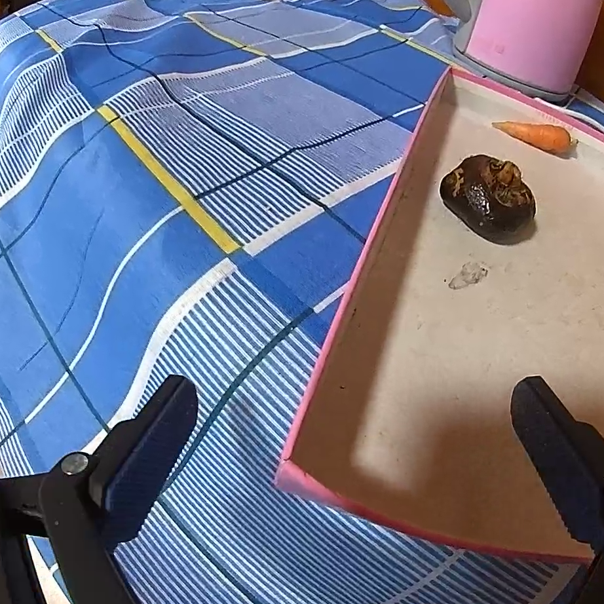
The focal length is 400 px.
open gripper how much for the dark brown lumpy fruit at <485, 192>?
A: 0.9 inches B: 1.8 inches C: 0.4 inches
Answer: B: 1.8 inches
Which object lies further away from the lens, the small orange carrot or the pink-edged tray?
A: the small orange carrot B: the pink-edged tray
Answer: A: the small orange carrot
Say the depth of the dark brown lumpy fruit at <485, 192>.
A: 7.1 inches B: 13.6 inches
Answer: A: 7.1 inches
